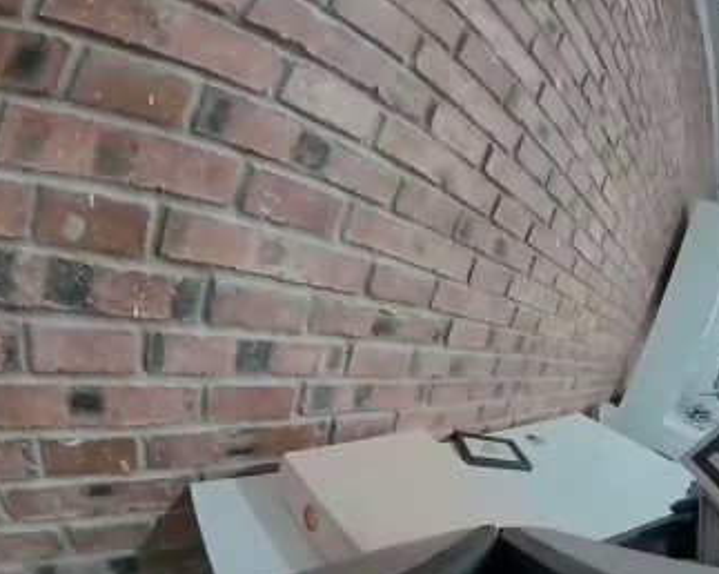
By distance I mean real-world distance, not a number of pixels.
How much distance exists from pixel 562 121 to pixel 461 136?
281mm

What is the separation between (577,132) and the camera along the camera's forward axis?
61.1cm

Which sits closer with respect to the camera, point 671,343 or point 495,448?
point 495,448

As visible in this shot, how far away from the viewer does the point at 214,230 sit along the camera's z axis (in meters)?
0.37

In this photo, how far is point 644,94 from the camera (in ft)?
2.33

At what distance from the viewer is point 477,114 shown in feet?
1.59

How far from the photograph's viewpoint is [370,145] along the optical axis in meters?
0.42

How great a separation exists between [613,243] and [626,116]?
0.38 meters

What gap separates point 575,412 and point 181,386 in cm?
128.5

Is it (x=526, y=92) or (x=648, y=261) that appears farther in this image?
(x=648, y=261)

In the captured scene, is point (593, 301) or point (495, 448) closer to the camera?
point (495, 448)

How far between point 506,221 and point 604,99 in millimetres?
446

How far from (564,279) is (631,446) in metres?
0.67

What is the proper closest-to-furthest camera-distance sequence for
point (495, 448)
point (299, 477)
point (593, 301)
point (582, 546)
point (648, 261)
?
point (582, 546) → point (299, 477) → point (495, 448) → point (593, 301) → point (648, 261)

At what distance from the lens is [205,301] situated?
1.230 feet

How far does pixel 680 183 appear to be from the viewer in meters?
1.08

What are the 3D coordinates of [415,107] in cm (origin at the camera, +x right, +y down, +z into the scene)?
(5.9, -23.7, 43.6)

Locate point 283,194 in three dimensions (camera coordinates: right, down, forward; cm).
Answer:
(-8.4, -10.0, 39.1)

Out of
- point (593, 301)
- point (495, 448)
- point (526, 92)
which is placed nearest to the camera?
point (526, 92)

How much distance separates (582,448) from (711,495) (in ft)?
2.59

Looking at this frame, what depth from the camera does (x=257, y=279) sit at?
1.308 ft

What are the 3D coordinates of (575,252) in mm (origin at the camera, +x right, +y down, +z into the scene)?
(523, -111, 731)

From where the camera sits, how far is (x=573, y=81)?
0.56 m
